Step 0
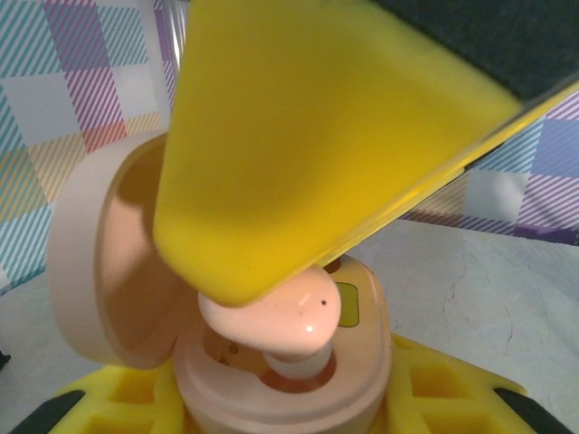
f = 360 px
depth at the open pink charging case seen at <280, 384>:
5.5 cm
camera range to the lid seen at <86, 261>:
4.3 cm
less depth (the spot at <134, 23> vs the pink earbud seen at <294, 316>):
The pink earbud seen at <294, 316>
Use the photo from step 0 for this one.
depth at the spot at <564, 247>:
51.3 cm
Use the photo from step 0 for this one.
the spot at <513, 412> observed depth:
5.4 cm
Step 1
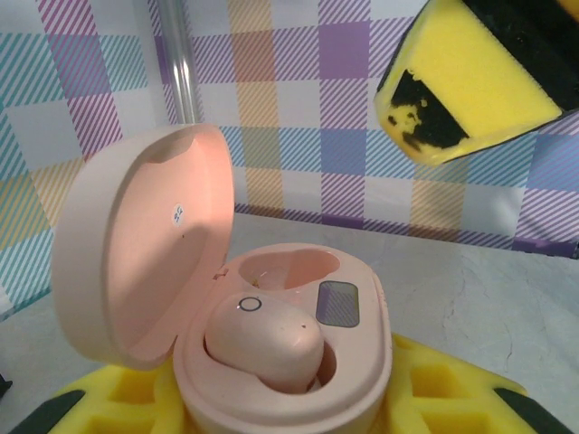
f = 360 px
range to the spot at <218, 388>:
5.3 cm
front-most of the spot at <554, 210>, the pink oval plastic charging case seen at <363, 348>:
The pink oval plastic charging case seen at <363, 348>
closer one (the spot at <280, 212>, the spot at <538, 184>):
The spot at <538, 184>
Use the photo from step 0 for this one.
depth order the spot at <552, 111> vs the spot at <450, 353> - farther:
The spot at <552, 111>
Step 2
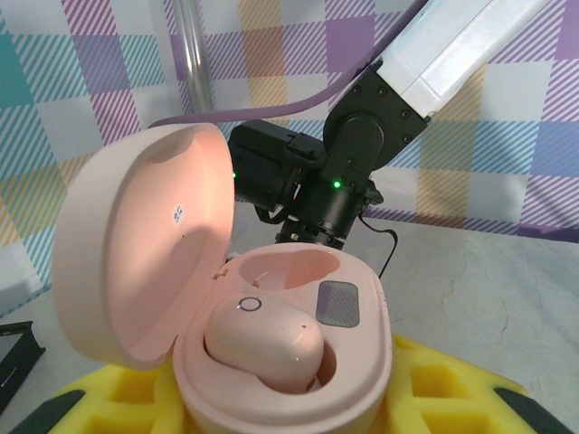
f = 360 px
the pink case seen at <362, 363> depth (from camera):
5.7 cm
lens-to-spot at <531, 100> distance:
54.7 cm
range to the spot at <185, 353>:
6.0 cm
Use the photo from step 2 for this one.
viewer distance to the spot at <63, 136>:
54.6 cm
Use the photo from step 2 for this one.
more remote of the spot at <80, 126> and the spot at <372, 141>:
The spot at <80, 126>
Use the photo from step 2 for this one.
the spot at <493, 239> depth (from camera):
55.6 cm
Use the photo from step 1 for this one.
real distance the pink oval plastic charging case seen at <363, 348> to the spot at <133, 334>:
3.8 cm
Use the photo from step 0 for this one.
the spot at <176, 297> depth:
7.4 cm
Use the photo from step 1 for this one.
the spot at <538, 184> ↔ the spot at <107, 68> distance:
73.8 cm
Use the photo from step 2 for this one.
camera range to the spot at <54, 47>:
52.1 cm
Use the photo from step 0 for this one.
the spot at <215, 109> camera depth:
3.4 cm
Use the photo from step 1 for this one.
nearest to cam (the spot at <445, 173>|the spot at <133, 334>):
The spot at <133, 334>
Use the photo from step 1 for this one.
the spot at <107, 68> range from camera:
59.5 cm
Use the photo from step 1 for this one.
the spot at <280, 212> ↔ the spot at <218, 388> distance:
74.4 cm
